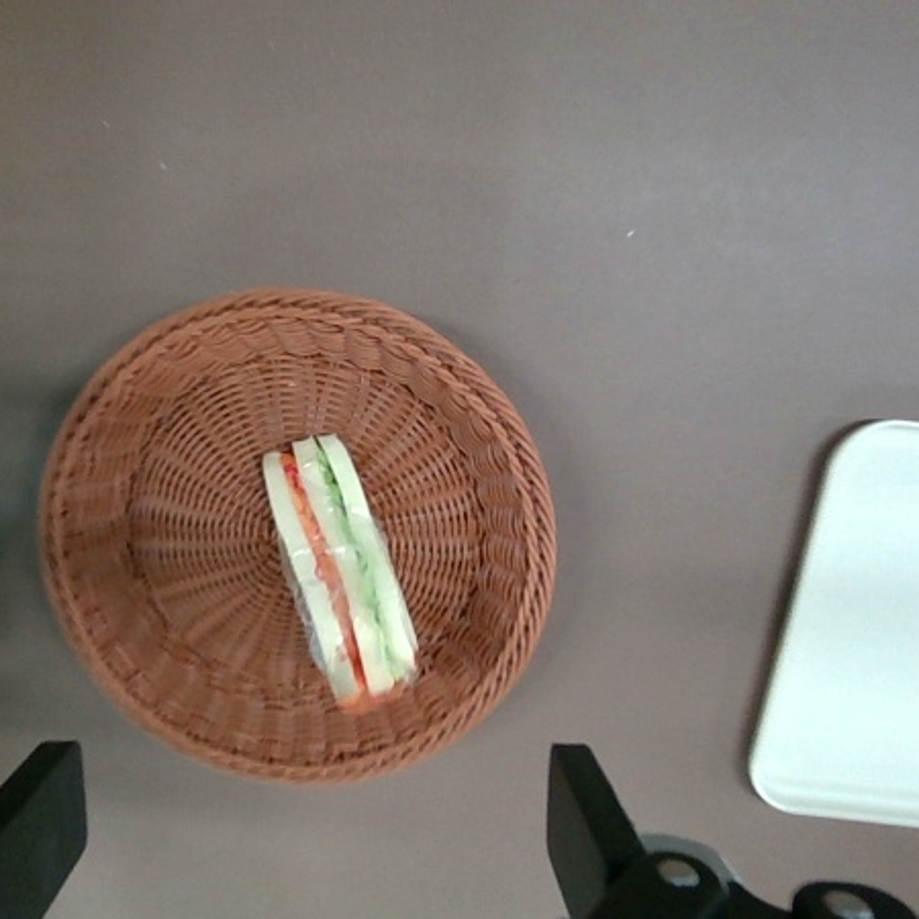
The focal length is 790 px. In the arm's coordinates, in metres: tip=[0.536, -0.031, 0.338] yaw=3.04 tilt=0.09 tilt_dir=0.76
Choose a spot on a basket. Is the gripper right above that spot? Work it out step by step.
Basket: pixel (133, 438)
Where the gripper would land: (387, 468)
Gap right in the picture ≈ -0.151 m
Gap up in the picture ≈ 0.018 m
Picture right, in the arm's axes = (cos(yaw), sin(yaw)) = (cos(3.04), sin(3.04)) = (-0.995, 0.101)
Picture up, in the arm's axes = (-sin(yaw), cos(yaw)) = (-0.101, -0.995)
Move = gap right * picture right + gap up * picture up = -0.151 * (-0.995, 0.101) + 0.018 * (-0.101, -0.995) = (0.148, -0.033) m
Target = tip + move = (0.536, -0.031) + (0.148, -0.033) = (0.684, -0.064) m
Length of the move = sqrt(0.148^2 + (-0.033)^2) = 0.152 m
Lined up (within 0.02 m)? 0.152 >= 0.02, so no
